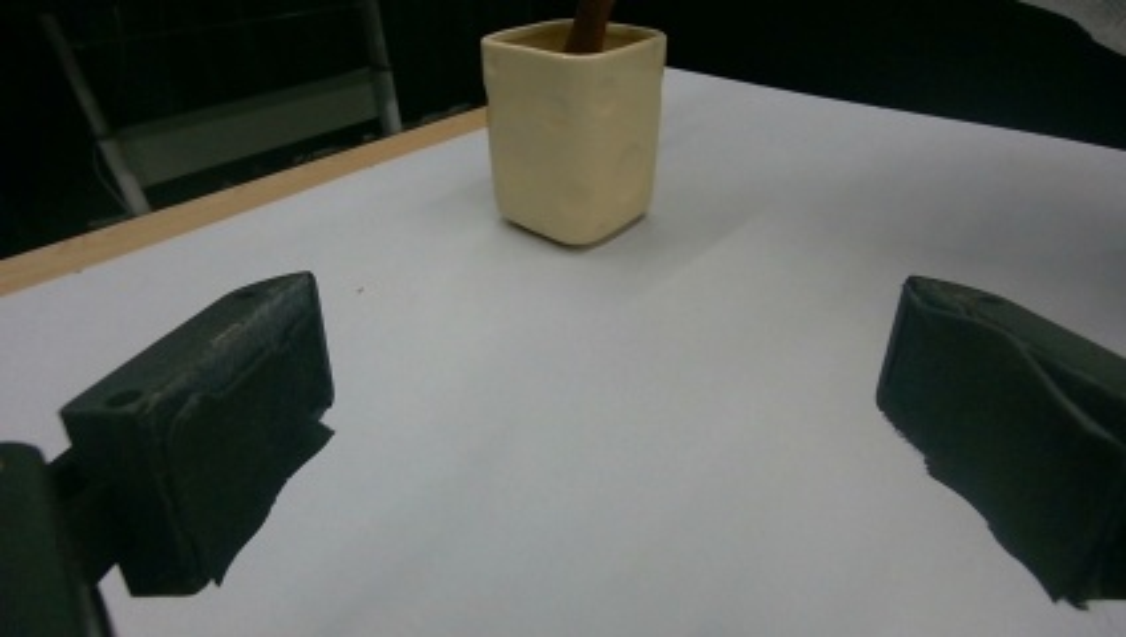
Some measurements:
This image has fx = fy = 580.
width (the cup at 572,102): 9.7cm.
